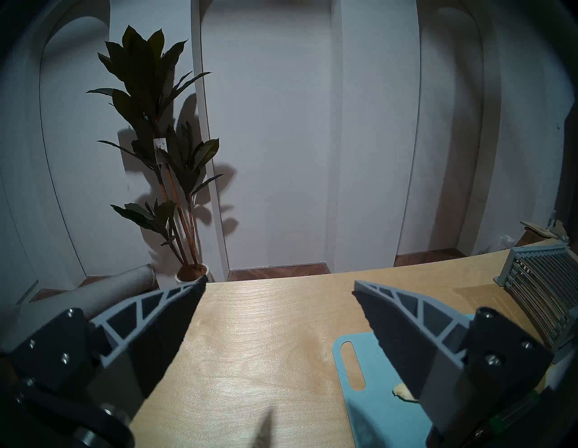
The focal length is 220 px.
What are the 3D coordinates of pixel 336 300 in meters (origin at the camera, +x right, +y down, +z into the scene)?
(0.098, 0.144, 0.399)

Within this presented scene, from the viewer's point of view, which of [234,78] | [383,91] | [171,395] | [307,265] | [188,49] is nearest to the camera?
[171,395]

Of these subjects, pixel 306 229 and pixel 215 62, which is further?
pixel 306 229

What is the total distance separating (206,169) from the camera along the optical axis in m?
1.354

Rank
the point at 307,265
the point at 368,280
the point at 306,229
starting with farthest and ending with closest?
the point at 307,265
the point at 306,229
the point at 368,280

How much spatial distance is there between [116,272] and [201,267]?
0.933 meters

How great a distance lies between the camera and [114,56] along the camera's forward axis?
0.698 meters

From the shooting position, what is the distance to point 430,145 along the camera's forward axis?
4.993 feet

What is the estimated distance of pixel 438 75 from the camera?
4.329ft

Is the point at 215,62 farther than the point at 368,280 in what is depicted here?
Yes

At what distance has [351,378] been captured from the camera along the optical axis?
26.6 centimetres

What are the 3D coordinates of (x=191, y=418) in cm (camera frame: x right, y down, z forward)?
(-11.1, 23.6, 22.0)

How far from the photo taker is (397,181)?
1403 mm

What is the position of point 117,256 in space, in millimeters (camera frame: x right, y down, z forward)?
(-1345, 277, 1639)

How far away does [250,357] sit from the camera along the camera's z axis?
30.3 cm

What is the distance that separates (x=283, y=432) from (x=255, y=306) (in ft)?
0.687

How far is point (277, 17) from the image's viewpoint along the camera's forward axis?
3.688 ft

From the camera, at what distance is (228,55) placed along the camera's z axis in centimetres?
119.5

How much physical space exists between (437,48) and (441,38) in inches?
3.98

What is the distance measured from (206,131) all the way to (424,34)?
64.47 inches

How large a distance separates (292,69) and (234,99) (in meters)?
0.400

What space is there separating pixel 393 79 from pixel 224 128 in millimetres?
1065
